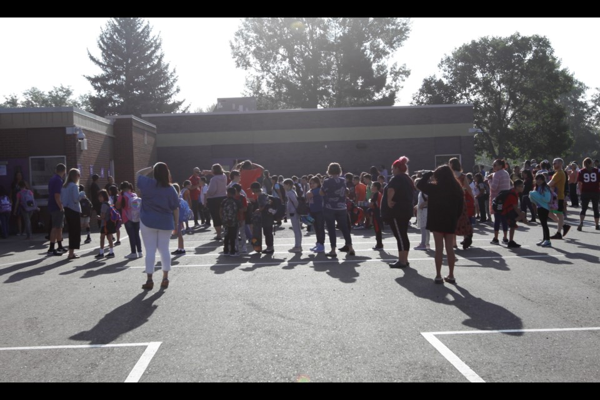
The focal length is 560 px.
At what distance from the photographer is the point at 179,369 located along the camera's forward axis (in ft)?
15.6

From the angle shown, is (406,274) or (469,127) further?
(469,127)

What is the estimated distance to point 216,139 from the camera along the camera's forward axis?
35.1 meters

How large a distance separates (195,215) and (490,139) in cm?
4253

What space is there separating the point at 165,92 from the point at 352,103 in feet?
64.5

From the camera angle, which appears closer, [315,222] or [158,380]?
[158,380]

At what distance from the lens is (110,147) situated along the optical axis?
24.7 m

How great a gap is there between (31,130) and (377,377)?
18206mm

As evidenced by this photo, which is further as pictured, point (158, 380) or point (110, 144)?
point (110, 144)

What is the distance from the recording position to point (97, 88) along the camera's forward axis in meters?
56.6

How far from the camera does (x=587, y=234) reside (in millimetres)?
14672

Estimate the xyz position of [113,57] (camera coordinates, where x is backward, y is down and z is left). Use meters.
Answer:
(-56.84, -14.48, 18.92)

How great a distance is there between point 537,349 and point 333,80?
4866 cm

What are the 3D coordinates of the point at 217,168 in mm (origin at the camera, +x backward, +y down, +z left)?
(-13617, -767, 2012)

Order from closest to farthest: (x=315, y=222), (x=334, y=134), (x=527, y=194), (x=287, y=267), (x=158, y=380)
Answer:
(x=158, y=380) → (x=287, y=267) → (x=315, y=222) → (x=527, y=194) → (x=334, y=134)

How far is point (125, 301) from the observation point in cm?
767

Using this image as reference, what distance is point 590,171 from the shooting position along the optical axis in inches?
597

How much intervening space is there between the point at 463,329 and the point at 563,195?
913 centimetres

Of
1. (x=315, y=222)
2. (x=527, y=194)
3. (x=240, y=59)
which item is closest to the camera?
(x=315, y=222)

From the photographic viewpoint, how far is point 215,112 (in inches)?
1426

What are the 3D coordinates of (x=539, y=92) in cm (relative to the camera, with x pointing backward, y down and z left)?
(-5291, -1012, -2256)

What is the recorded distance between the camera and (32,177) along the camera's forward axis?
19250 millimetres

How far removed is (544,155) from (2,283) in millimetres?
52549
